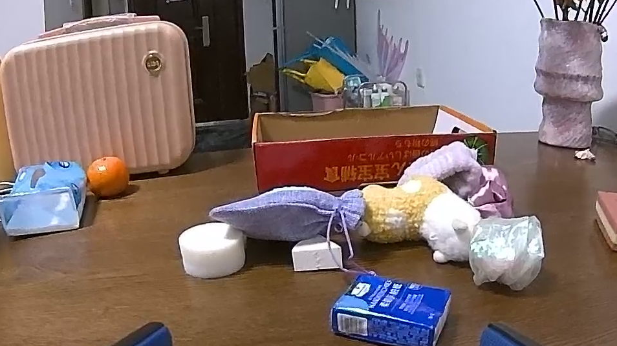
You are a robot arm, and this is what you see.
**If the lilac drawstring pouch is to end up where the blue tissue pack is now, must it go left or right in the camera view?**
right

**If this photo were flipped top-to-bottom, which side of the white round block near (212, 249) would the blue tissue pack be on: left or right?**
right

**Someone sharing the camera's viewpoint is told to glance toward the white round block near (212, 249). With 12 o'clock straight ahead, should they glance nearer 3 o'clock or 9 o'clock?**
9 o'clock

